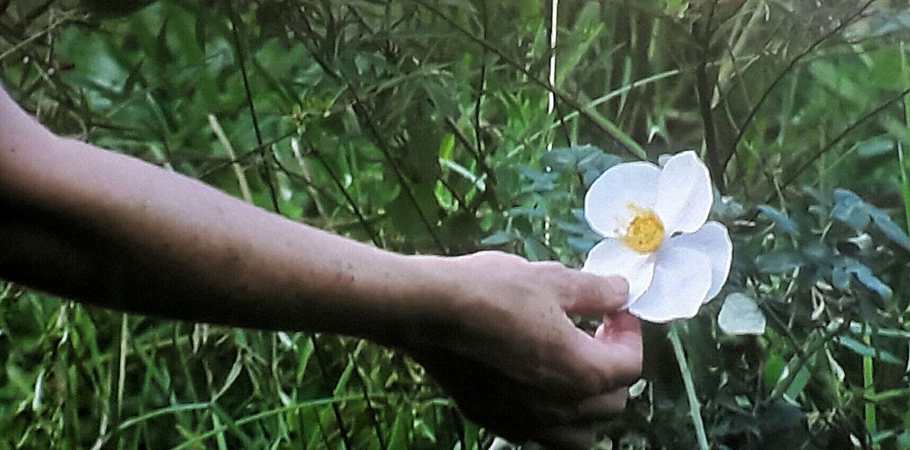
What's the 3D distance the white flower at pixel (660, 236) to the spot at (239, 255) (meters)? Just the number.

0.257

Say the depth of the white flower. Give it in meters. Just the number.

0.865

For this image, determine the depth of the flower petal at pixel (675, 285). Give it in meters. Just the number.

0.855

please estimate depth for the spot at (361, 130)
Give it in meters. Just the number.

0.904

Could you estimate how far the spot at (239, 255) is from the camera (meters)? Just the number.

0.746

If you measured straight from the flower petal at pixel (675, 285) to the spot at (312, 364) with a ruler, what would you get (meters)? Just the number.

0.220

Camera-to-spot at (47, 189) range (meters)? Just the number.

0.711

